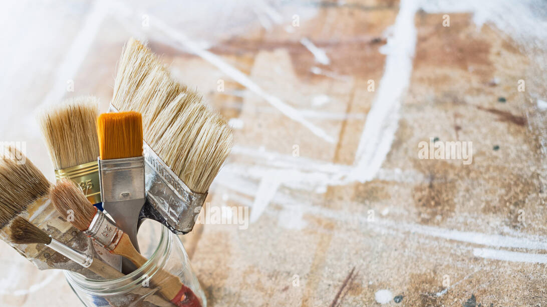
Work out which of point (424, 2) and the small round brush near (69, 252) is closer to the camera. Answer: the small round brush near (69, 252)
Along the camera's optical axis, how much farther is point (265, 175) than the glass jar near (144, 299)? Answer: Point (265, 175) is farther by 14.5 cm.
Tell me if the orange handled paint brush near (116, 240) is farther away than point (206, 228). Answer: No.
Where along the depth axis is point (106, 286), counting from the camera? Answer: I'd say 45.5 cm.
